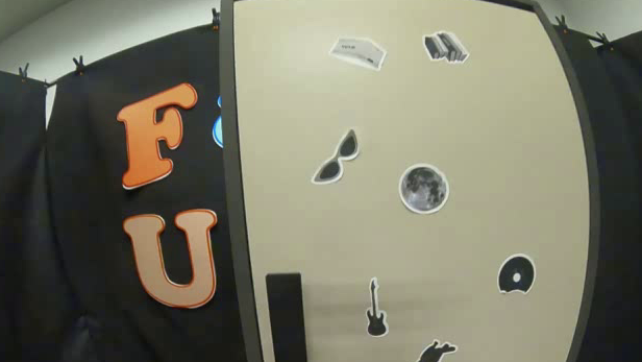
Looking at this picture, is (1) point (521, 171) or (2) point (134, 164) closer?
(1) point (521, 171)

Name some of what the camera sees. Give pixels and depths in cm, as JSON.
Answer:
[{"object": "dark vertical handle", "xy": [287, 336], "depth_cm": 26.7}, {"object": "shoe cabinet", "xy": [414, 251], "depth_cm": 26.8}]

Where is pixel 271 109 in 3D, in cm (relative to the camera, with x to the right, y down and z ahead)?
(-4.0, -7.1, 28.0)

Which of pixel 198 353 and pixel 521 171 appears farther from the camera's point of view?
pixel 198 353

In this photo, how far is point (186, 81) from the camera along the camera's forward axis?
2.552ft

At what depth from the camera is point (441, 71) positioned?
0.276m

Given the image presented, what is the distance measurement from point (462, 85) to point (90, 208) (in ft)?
2.908

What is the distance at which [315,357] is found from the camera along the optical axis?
0.266 meters

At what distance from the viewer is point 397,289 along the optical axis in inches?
10.49

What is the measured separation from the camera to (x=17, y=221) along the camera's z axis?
2.075ft

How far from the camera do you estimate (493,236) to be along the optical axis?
0.266 metres

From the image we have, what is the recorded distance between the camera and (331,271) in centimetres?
27.0

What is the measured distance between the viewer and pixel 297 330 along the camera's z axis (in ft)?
0.875

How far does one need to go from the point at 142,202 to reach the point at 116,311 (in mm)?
357

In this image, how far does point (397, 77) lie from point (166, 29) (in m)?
0.845

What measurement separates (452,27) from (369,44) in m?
0.087

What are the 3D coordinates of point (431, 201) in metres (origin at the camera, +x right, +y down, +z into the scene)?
(0.090, 0.016, 0.270)
